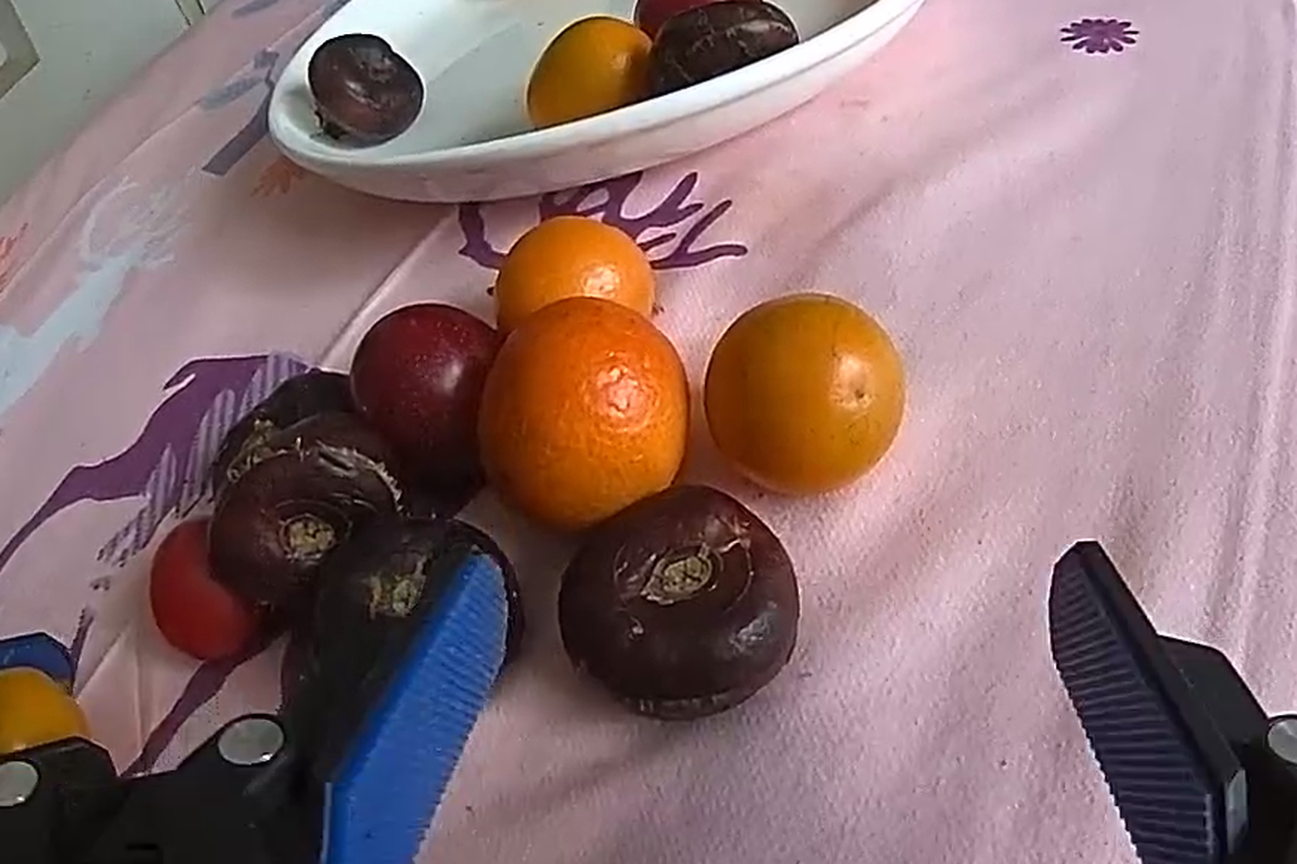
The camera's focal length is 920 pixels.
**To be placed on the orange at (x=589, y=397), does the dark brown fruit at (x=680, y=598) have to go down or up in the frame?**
Up.

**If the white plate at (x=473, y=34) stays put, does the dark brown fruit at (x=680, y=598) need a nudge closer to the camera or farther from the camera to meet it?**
Farther.

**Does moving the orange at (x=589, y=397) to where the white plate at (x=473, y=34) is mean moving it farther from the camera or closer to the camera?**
Farther.

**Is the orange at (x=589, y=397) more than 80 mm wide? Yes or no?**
No.

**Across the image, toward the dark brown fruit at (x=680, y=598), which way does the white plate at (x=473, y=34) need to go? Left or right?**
Right.

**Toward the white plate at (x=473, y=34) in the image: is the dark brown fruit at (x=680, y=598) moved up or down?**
Up.

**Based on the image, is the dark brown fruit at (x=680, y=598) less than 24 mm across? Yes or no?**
No.

